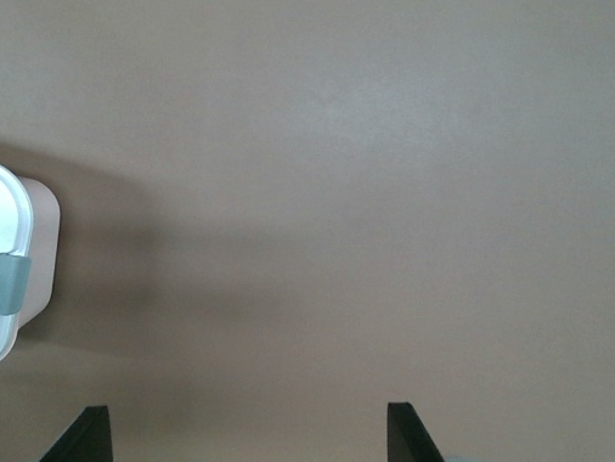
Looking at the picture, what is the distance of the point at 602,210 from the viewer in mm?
643

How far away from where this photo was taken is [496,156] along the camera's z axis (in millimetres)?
631

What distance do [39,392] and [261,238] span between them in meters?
0.407

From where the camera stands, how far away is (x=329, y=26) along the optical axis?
0.604 m

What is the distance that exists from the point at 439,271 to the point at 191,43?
0.447m

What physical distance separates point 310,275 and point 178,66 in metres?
0.328

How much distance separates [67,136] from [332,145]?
35.6cm

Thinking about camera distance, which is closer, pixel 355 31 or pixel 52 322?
pixel 355 31

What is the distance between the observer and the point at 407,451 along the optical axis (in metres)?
0.123

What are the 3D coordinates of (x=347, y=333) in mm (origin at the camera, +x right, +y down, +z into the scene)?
(55, 144, 662)

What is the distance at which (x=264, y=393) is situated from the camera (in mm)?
672

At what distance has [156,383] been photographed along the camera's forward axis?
0.669 meters

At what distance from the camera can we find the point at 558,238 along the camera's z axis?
2.124ft

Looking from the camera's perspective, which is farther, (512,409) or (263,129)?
(512,409)

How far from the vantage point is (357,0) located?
0.600 metres

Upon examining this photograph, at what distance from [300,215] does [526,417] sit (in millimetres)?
436

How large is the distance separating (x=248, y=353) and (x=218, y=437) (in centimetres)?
14.1

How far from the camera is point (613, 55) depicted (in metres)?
0.615

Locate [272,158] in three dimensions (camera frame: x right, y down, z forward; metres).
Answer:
(-0.047, -0.096, 0.626)

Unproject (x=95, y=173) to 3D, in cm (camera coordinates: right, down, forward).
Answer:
(-28.9, -7.9, 62.4)

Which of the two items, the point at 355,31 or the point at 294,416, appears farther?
the point at 294,416
